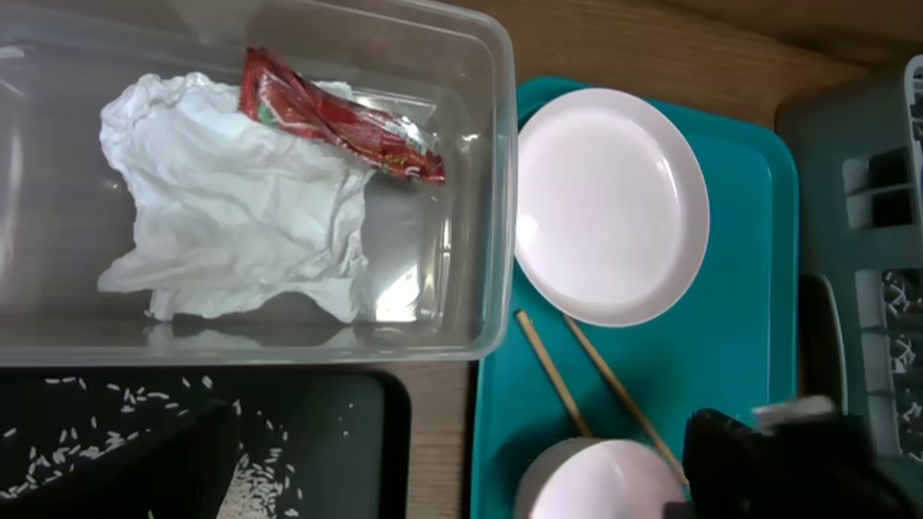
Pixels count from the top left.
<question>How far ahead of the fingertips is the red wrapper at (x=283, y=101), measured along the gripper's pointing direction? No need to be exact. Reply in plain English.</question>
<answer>Looking down the gripper's axis, the fingertips are behind the red wrapper at (x=283, y=101) by 22 cm.</answer>
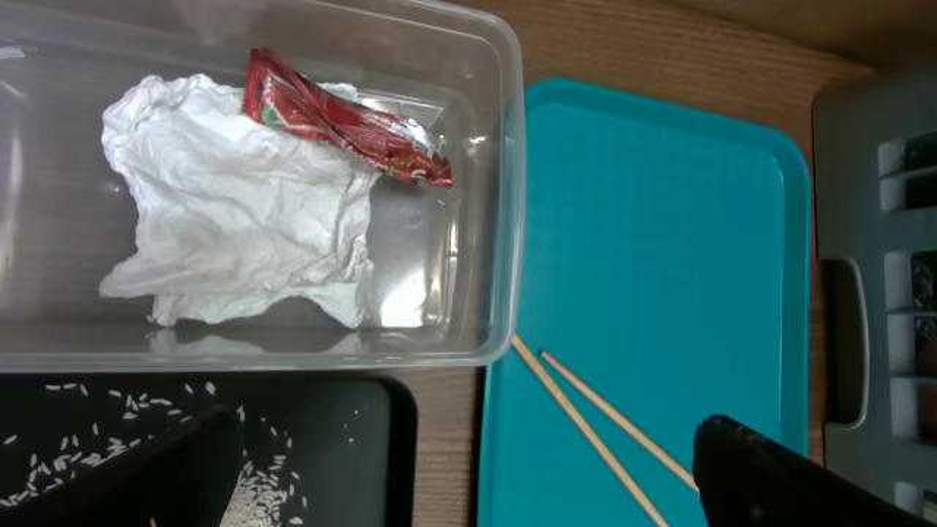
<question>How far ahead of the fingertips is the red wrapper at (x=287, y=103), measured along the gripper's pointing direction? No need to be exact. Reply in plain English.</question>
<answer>Looking down the gripper's axis, the fingertips are behind the red wrapper at (x=287, y=103) by 22 cm.</answer>
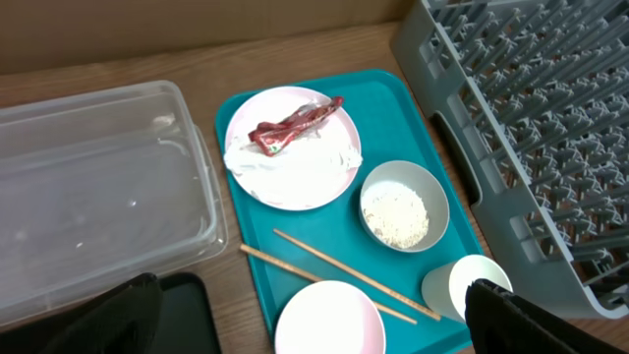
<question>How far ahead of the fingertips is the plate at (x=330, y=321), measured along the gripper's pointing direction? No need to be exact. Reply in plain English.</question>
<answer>Looking down the gripper's axis, the fingertips are behind the plate at (x=330, y=321) by 19 cm.</answer>
